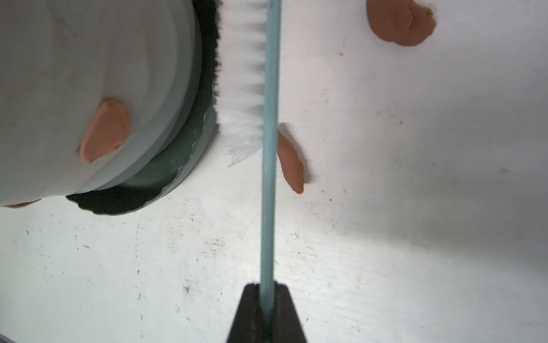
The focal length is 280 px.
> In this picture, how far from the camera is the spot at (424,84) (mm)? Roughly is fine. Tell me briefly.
Close to 156 mm.
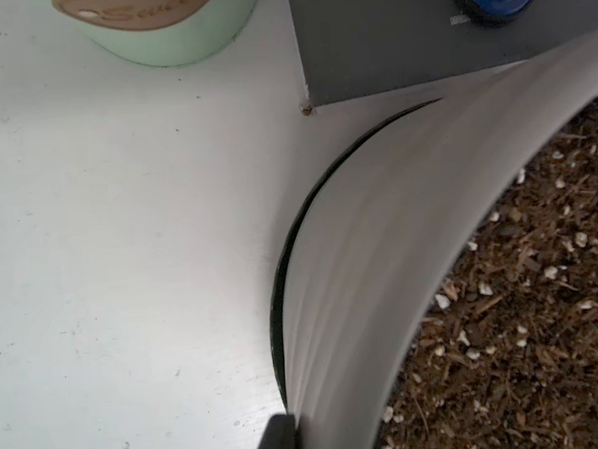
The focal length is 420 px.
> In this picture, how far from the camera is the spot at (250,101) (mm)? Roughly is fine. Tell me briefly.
Close to 225 mm.
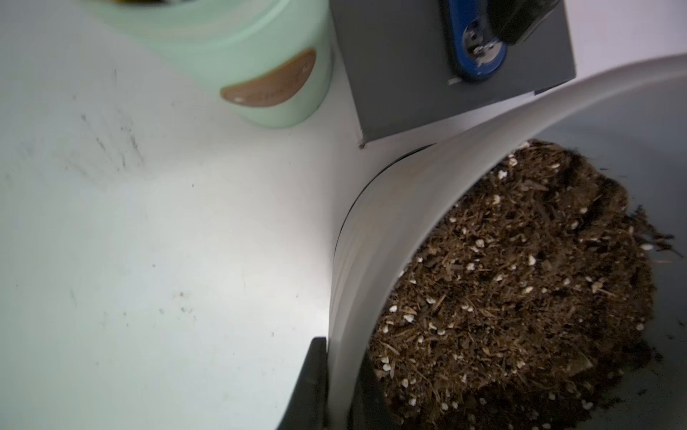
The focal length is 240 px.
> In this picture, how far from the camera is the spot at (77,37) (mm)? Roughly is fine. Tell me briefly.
Close to 213 mm.
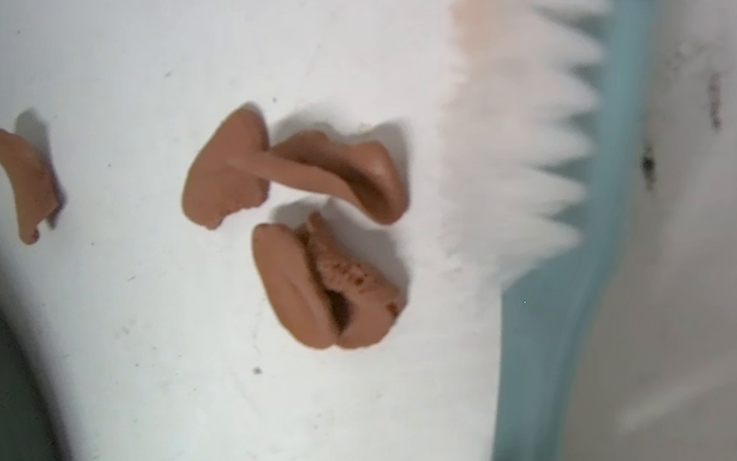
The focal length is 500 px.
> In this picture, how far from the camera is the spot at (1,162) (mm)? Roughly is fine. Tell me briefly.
Close to 175 mm.
